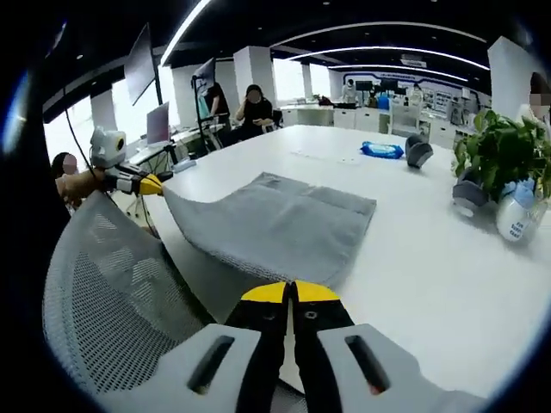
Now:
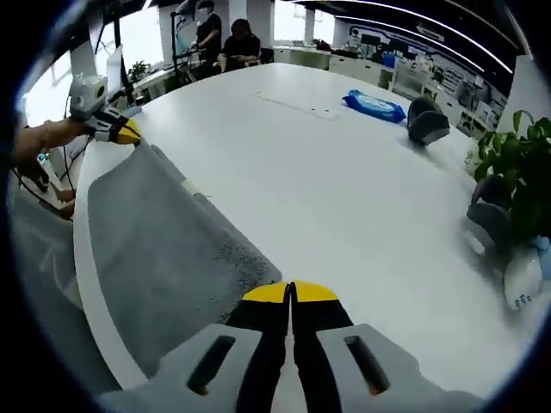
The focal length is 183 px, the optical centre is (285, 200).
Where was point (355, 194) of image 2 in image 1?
[382, 199]
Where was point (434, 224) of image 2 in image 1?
[431, 206]
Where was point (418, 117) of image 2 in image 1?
[411, 149]
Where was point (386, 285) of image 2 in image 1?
[412, 232]
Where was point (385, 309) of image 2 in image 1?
[415, 242]
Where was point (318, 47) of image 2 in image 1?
[320, 103]
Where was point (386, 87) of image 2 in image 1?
[387, 130]
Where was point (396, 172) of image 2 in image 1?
[403, 186]
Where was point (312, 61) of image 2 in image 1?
[318, 118]
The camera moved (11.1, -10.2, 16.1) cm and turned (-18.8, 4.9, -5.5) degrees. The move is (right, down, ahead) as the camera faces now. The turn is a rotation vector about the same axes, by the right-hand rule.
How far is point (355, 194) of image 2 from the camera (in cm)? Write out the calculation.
Same point in image 1: (382, 199)
Lens distortion: too large to triangulate
Estimated depth ≈ 22.8 cm
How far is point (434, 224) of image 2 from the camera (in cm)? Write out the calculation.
Same point in image 1: (431, 206)
Lens distortion: too large to triangulate
Estimated depth ≈ 19.7 cm
